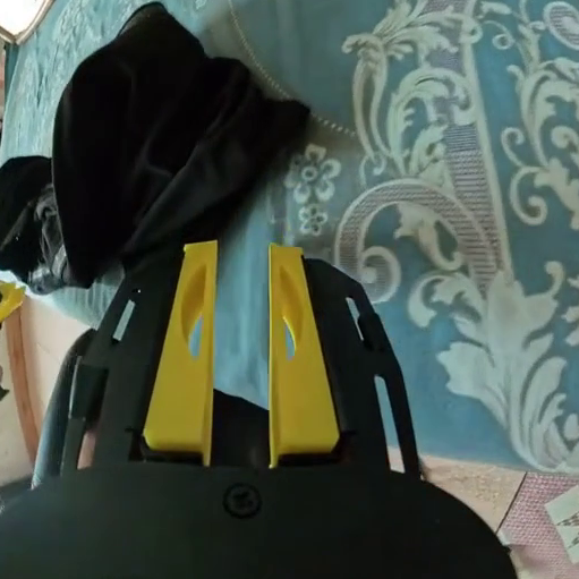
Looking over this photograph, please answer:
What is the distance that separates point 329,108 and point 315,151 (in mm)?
32

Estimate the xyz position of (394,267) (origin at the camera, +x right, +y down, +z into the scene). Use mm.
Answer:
(63, -12, 184)

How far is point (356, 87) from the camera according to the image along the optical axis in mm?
185

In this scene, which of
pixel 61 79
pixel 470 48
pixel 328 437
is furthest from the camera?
pixel 61 79

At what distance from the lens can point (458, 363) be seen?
0.166 meters

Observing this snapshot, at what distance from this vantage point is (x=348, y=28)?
0.180 metres

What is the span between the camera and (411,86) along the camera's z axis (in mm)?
167

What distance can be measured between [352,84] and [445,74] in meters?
0.063

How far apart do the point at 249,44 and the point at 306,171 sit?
0.448ft

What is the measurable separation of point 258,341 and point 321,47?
22.4 cm

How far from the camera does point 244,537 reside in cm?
4.3

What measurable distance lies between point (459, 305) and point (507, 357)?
0.132 ft

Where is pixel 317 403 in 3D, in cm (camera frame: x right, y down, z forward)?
(0.7, 2.6, 7.2)

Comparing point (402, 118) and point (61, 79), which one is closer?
point (402, 118)

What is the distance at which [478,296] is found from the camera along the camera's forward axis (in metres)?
0.160

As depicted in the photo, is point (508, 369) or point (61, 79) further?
point (61, 79)

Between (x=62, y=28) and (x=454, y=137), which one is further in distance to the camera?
(x=62, y=28)

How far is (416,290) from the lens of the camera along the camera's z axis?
0.585 feet

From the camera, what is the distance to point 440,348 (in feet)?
0.563

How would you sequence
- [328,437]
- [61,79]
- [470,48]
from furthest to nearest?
1. [61,79]
2. [470,48]
3. [328,437]

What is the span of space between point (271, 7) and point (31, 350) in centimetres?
337.5

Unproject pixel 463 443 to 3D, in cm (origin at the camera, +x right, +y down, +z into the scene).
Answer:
(10.6, 9.3, 16.7)

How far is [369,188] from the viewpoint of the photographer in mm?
189
